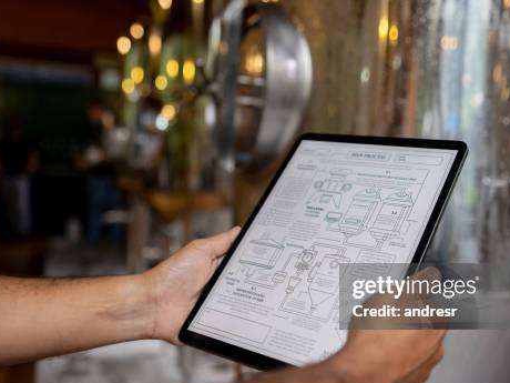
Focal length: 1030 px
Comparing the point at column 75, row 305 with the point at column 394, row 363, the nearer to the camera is the point at column 394, row 363.
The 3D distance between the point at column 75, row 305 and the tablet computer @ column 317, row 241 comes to 25.5 centimeters.
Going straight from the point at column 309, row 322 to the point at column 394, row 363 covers 9.3 centimeters.
